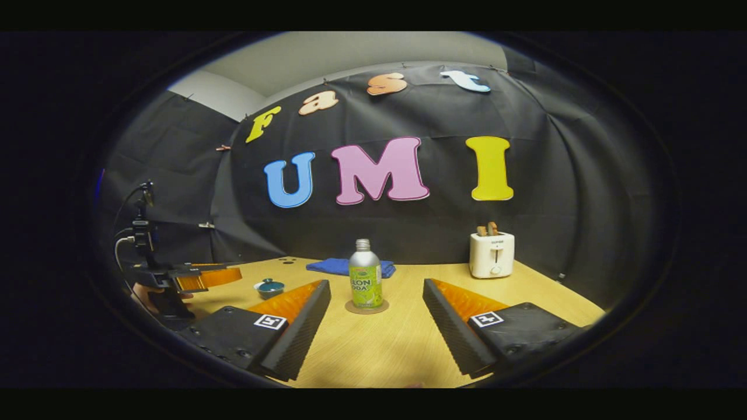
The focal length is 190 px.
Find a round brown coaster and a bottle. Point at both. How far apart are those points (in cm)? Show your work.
Round brown coaster: at (351, 308), depth ≈ 39.6 cm
Bottle: at (364, 266), depth ≈ 38.0 cm
Gap in the image plane ≈ 12.1 cm
Depth gap = 39.6 − 38.0 = 1.6 cm
Straight-line distance = √(gap in the image plane² + depth gap²) = √(12.1² + 1.6²) = 12.2 cm
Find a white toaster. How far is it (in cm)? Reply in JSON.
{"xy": [491, 248], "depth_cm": 48.1}
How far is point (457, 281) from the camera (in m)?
0.508
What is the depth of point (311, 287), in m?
0.136
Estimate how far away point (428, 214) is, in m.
0.703
